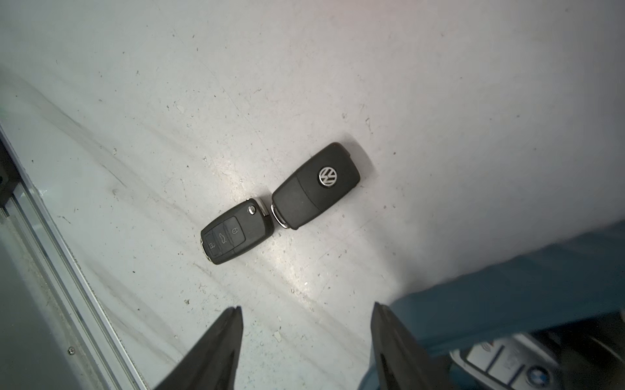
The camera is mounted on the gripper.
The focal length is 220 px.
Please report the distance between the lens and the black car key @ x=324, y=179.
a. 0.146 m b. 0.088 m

a

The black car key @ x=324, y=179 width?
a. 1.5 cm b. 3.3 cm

b

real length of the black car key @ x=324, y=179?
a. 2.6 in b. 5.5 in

a

